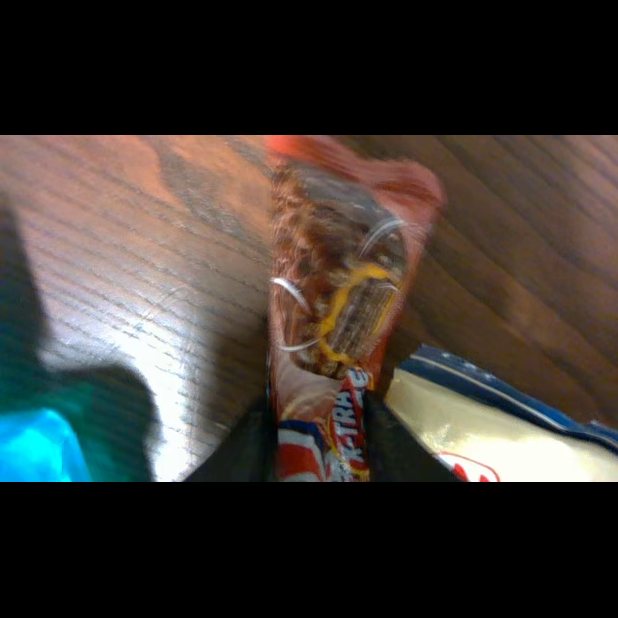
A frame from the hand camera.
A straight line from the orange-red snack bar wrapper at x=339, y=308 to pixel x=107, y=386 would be 7.0 cm long.
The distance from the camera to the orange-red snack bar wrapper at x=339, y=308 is 7.8 cm.
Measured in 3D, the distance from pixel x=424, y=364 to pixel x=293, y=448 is 5.4 cm.
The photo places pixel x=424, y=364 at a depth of 10.4 cm.
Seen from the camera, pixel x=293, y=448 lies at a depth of 7.3 cm.
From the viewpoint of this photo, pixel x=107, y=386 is 9.0 cm away.
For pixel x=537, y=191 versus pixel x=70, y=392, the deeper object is pixel x=537, y=191.
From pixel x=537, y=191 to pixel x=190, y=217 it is 11.9 cm.
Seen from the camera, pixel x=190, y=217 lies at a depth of 9.0 cm.
